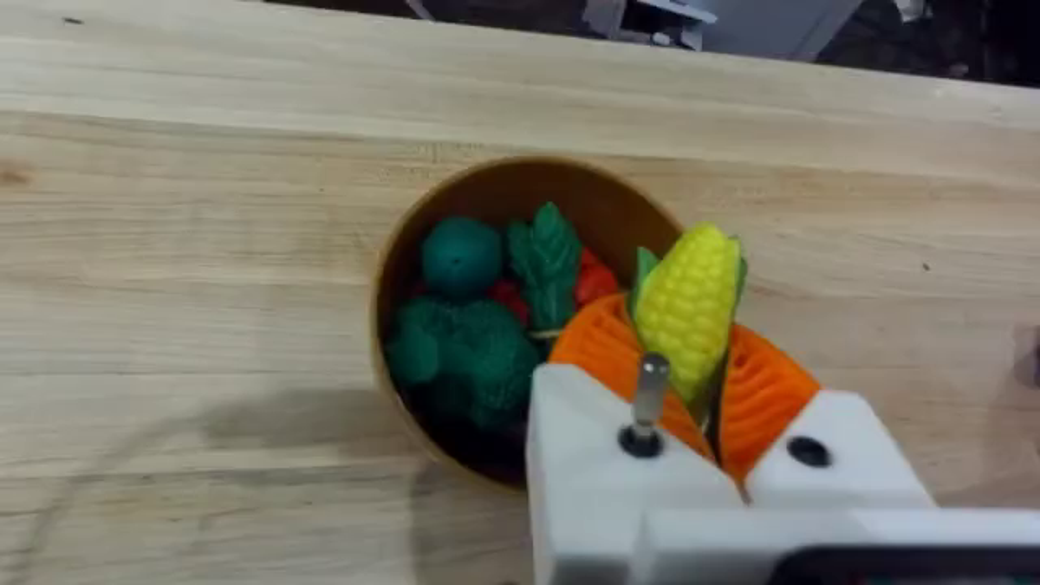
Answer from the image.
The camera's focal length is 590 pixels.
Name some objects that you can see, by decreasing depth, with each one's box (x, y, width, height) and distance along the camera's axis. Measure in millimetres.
1. red toy vegetable: [574, 249, 45, 58]; 272 mm
2. brown wooden bowl: [370, 156, 311, 335]; 266 mm
3. red toy vegetable: [489, 280, 41, 48]; 262 mm
4. green leafy toy vegetable: [507, 203, 75, 127]; 244 mm
5. green toy broccoli: [385, 297, 155, 134]; 228 mm
6. dark green ball: [422, 218, 80, 83]; 212 mm

